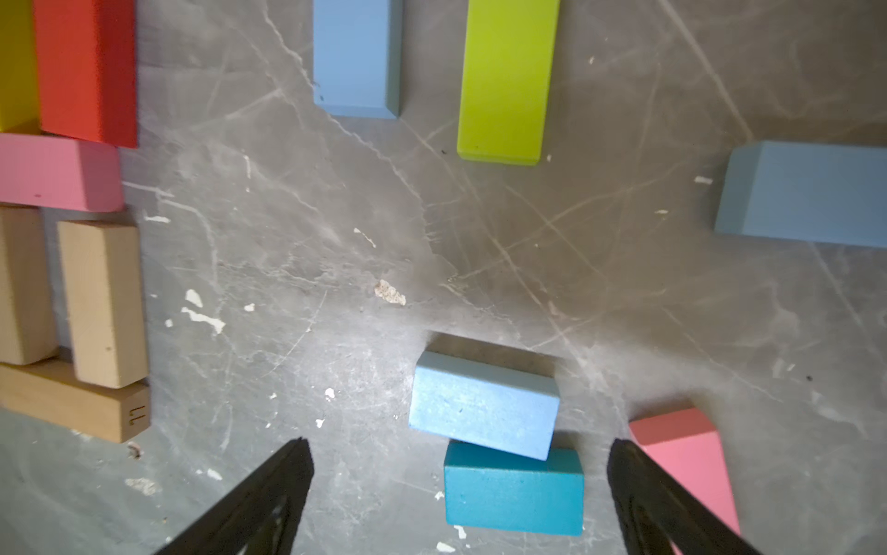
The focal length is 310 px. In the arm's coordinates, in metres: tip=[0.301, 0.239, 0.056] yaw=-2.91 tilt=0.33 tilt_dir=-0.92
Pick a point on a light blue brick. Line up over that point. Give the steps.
Light blue brick: pixel (478, 403)
Spot straight below the gripper: (466, 394)
Offset right in the picture ≈ 0.005 m
Offset up in the picture ≈ -0.003 m
Picture right, in the arm's axes = (cos(yaw), sin(yaw)) = (cos(-2.91), sin(-2.91)) = (-0.973, -0.230)
Picture up, in the arm's axes = (-sin(yaw), cos(yaw)) = (0.230, -0.973)
Move = offset right × picture right + offset up × picture up = 0.005 × (-0.973, -0.230) + (-0.003) × (0.230, -0.973) = (-0.006, 0.002) m
Goal = tip + move = (0.301, 0.239) + (-0.006, 0.002) = (0.295, 0.241) m
Distance to move = √((-0.006)² + 0.002²) = 0.006 m
Already lined up (within 0.02 m)? 0.006 < 0.02, so yes
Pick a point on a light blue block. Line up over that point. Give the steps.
Light blue block: pixel (802, 191)
Spot straight below the gripper: (466, 394)
Offset right in the picture ≈ 0.111 m
Offset up in the picture ≈ 0.075 m
Picture right, in the arm's axes = (cos(yaw), sin(yaw)) = (cos(-2.91), sin(-2.91)) = (-0.973, -0.230)
Picture up, in the arm's axes = (-sin(yaw), cos(yaw)) = (0.230, -0.973)
Move = offset right × picture right + offset up × picture up = 0.111 × (-0.973, -0.230) + 0.075 × (0.230, -0.973) = (-0.091, -0.099) m
Goal = tip + move = (0.301, 0.239) + (-0.091, -0.099) = (0.210, 0.140) m
Distance to move = √((-0.091)² + (-0.099)²) = 0.134 m
Already lined up (within 0.02 m)? 0.134 ≥ 0.02, so no
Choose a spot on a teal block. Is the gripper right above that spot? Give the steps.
Teal block: pixel (506, 492)
Spot straight below the gripper: (466, 394)
Offset right in the picture ≈ 0.018 m
Offset up in the picture ≈ -0.042 m
Picture right, in the arm's axes = (cos(yaw), sin(yaw)) = (cos(-2.91), sin(-2.91)) = (-0.973, -0.230)
Picture up, in the arm's axes = (-sin(yaw), cos(yaw)) = (0.230, -0.973)
Move = offset right × picture right + offset up × picture up = 0.018 × (-0.973, -0.230) + (-0.042) × (0.230, -0.973) = (-0.027, 0.037) m
Goal = tip + move = (0.301, 0.239) + (-0.027, 0.037) = (0.274, 0.276) m
Distance to move = √((-0.027)² + 0.037²) = 0.046 m
Lined up (within 0.02 m)? 0.046 ≥ 0.02, so no
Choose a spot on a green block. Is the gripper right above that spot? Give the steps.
Green block: pixel (513, 27)
Spot straight below the gripper: (466, 394)
Offset right in the picture ≈ 0.015 m
Offset up in the picture ≈ 0.127 m
Picture right, in the arm's axes = (cos(yaw), sin(yaw)) = (cos(-2.91), sin(-2.91)) = (-0.973, -0.230)
Picture up, in the arm's axes = (-sin(yaw), cos(yaw)) = (0.230, -0.973)
Move = offset right × picture right + offset up × picture up = 0.015 × (-0.973, -0.230) + 0.127 × (0.230, -0.973) = (0.015, -0.127) m
Goal = tip + move = (0.301, 0.239) + (0.015, -0.127) = (0.316, 0.112) m
Distance to move = √(0.015² + (-0.127)²) = 0.128 m
Lined up (within 0.02 m)? 0.128 ≥ 0.02, so no
